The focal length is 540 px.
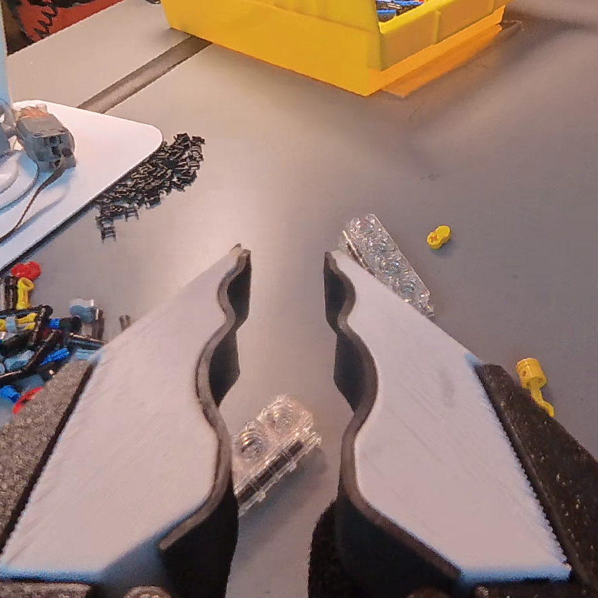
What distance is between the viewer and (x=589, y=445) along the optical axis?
0.207m

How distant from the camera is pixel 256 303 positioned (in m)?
0.274

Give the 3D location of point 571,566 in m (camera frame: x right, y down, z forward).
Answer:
(0.032, 0.032, 0.064)

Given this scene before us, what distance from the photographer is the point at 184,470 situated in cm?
7.5

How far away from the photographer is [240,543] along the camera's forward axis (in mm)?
188

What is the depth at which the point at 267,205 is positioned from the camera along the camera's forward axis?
1.090 feet

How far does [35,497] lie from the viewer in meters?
0.071

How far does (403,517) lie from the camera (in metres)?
0.069

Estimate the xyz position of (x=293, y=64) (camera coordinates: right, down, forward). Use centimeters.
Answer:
(-0.5, -19.2, 45.6)

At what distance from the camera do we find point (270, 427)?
0.203m

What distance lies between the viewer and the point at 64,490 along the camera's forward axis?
7.2 cm
